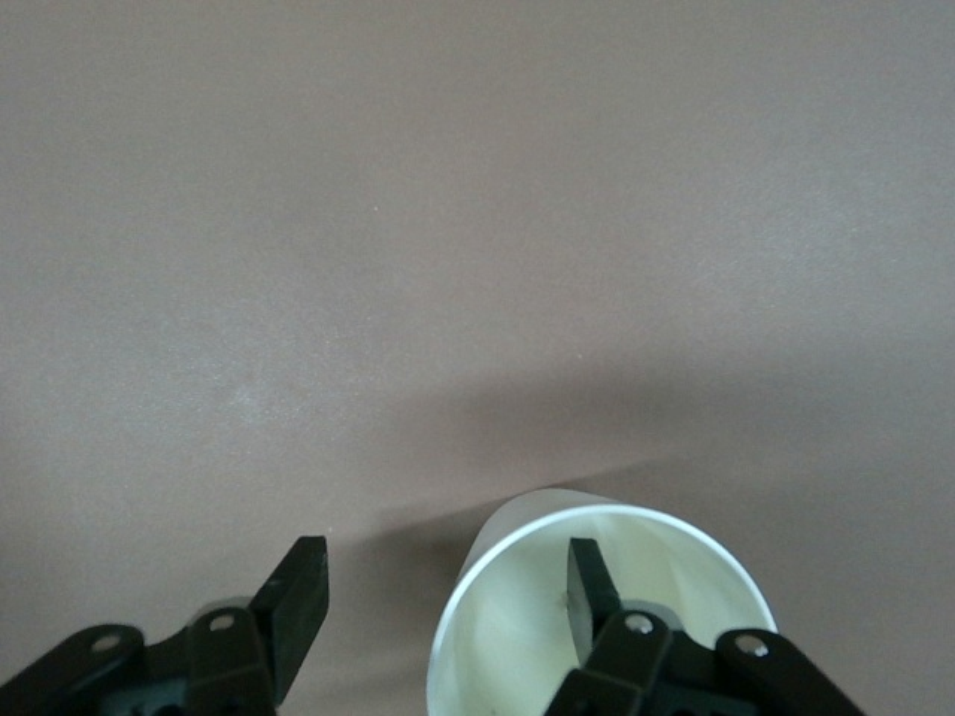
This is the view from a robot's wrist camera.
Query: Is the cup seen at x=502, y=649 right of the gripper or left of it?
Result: Right
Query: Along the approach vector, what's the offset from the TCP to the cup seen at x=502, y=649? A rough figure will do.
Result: Around 3 centimetres
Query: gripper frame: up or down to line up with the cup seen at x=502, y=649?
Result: Down
